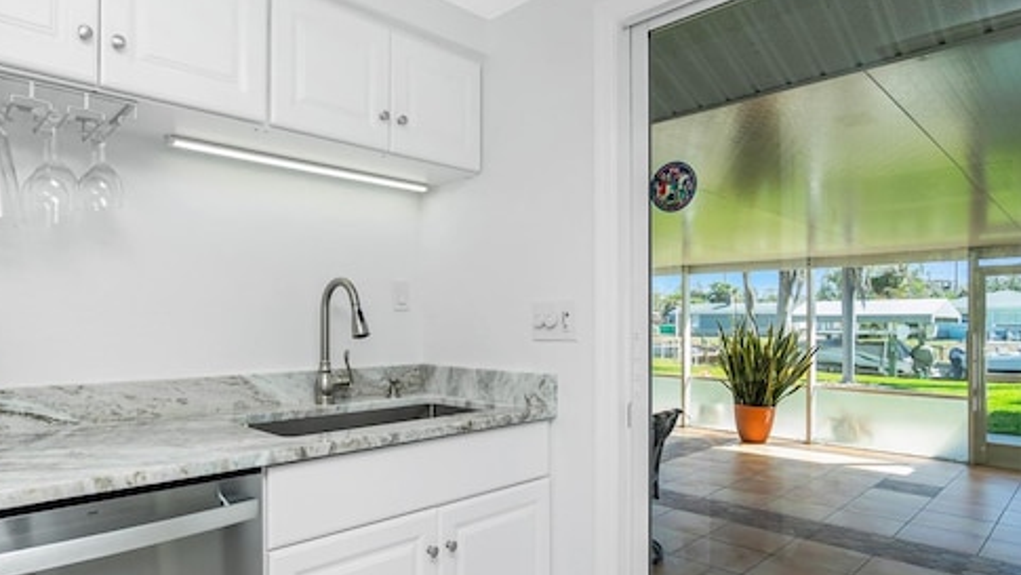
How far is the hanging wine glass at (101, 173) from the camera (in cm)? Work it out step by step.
Edges: (97, 141), (111, 211)
Actual span ≈ 17.9 cm
Span in pixels = √((111 - 97)² + (211 - 141)²) = 71 px
Focal length ≈ 610 px
Distance = focal length · actual span / span in pixels = 610 · 17.9 / 71 = 153.8 cm
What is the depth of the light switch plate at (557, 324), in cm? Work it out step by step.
Edges: (531, 321), (576, 321)
Actual span ≈ 14.6 cm
Span in pixels = 576 - 531 = 45 px
Distance = focal length · actual span / span in pixels = 610 · 14.6 / 45 = 197.9 cm
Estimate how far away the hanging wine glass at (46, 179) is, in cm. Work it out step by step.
Edges: (50, 115), (50, 228)
Actual span ≈ 27.0 cm
Span in pixels = 228 - 115 = 113 px
Distance = focal length · actual span / span in pixels = 610 · 27.0 / 113 = 145.8 cm
